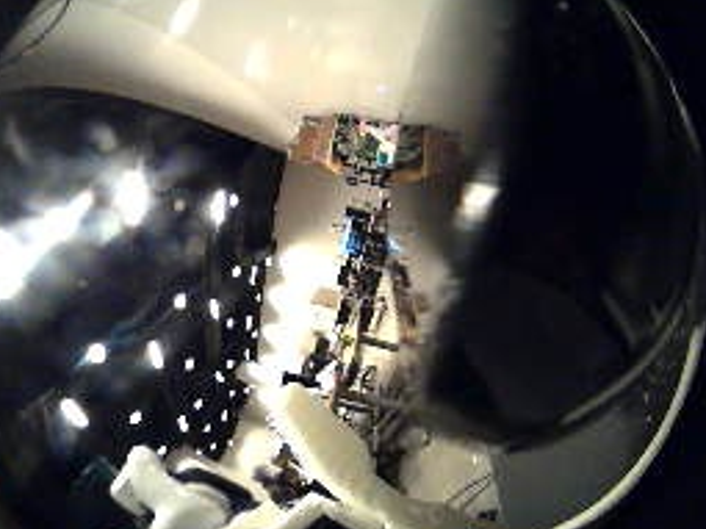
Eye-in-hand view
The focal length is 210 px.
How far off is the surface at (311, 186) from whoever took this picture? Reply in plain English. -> It's roughly 5.12 m from the lens.
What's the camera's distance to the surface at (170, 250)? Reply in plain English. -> Roughly 2.62 m.
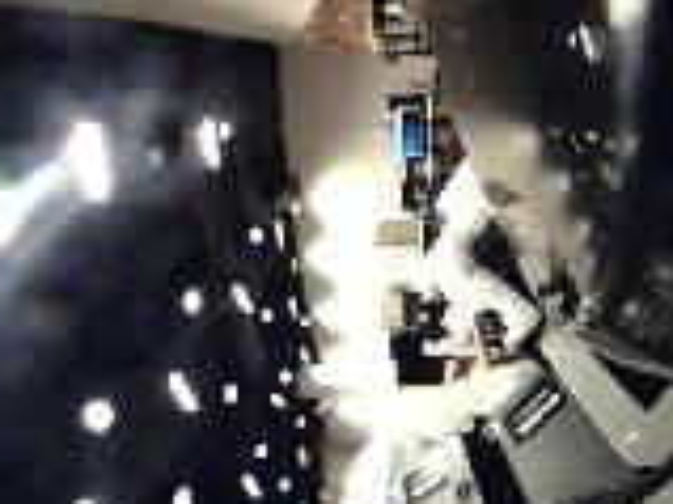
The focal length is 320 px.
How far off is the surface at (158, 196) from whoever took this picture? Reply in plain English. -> It's roughly 3.39 m from the lens.
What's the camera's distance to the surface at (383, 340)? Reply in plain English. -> Roughly 6.40 m.
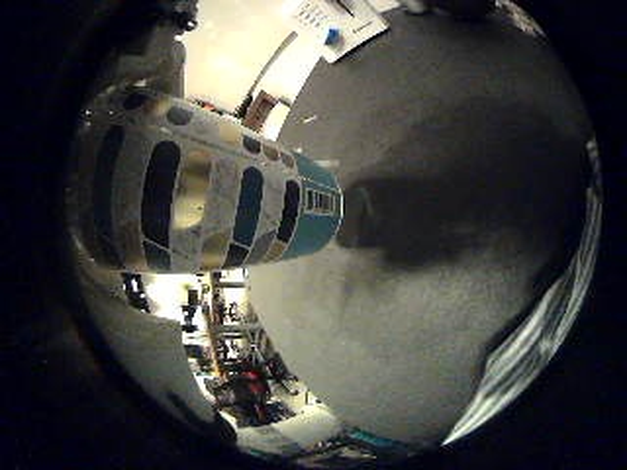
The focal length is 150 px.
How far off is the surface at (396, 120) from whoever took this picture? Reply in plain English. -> It's roughly 0.12 m from the lens.
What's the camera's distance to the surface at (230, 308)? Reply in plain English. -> Roughly 2.14 m.
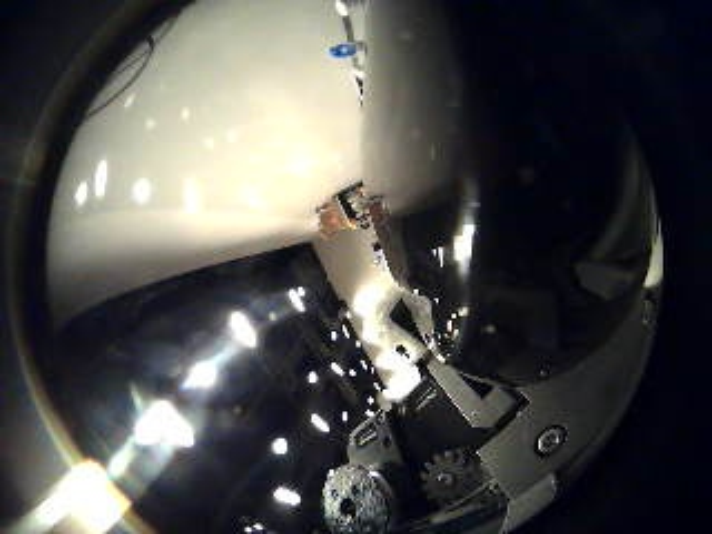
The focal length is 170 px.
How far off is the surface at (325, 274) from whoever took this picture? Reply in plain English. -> It's roughly 6.15 m from the lens.
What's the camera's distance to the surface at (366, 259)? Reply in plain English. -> Roughly 5.46 m.
